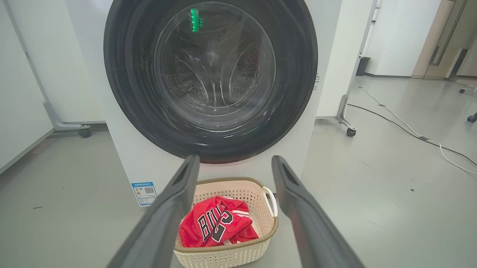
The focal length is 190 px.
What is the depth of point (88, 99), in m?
1.00
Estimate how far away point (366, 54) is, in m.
2.92
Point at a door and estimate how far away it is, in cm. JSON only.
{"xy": [210, 78], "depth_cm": 47.2}
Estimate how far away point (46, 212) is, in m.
0.60
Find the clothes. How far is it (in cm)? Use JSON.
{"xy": [214, 223], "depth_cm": 46.2}
